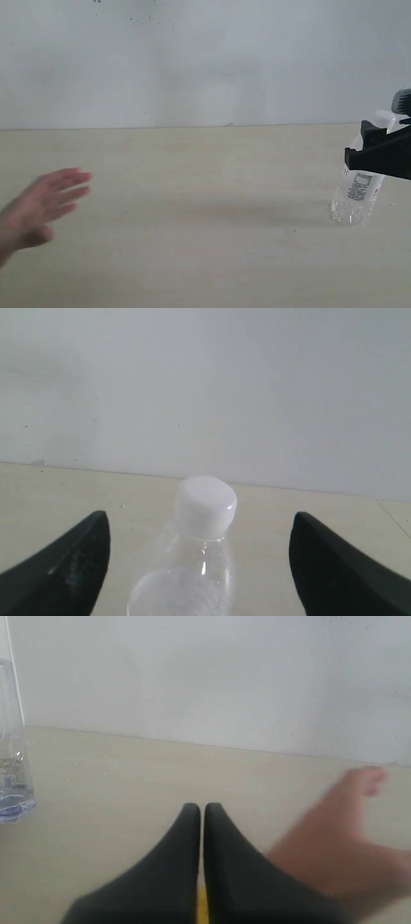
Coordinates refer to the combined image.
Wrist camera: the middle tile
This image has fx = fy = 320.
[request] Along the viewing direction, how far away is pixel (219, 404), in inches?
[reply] Somewhere near 18.8 in.
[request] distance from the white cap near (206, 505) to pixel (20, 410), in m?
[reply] ~0.409 m
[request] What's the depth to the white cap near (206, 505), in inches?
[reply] Around 6.1 in.
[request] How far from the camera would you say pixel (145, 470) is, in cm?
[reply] Estimated at 53.0 cm.
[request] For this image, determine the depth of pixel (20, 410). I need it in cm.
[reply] It's 45.6 cm away.
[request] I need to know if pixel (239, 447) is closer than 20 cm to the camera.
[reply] Nope
